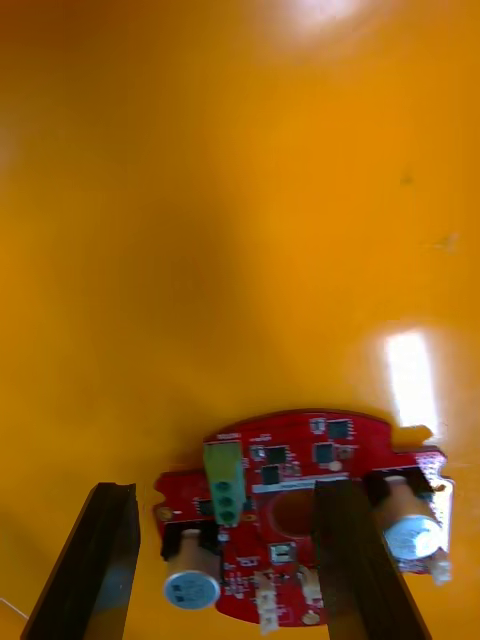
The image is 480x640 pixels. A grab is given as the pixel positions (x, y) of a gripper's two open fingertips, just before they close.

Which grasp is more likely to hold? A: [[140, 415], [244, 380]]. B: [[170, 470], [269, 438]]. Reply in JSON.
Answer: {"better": "B", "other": "misses"}

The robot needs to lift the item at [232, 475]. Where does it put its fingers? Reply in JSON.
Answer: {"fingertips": [[173, 482], [283, 460]]}

